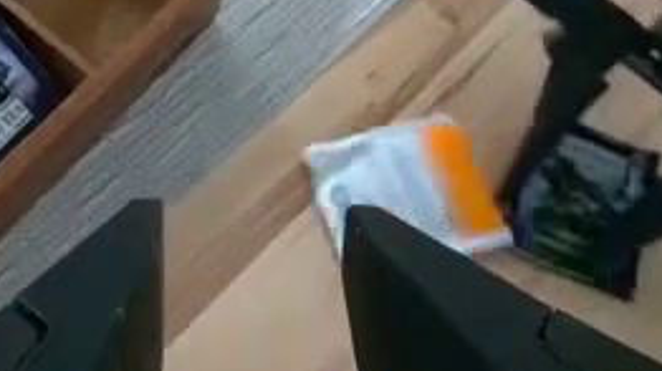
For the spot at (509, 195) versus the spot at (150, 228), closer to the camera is the spot at (150, 228).
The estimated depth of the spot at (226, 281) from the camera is 0.345 m.
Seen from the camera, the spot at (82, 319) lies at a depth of 0.070 m.
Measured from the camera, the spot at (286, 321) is 0.347 m away.
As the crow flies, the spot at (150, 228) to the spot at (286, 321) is 0.257 m.
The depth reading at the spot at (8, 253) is 0.319 m.
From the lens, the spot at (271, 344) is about 0.341 m away.
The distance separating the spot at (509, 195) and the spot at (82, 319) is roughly 0.336 m.
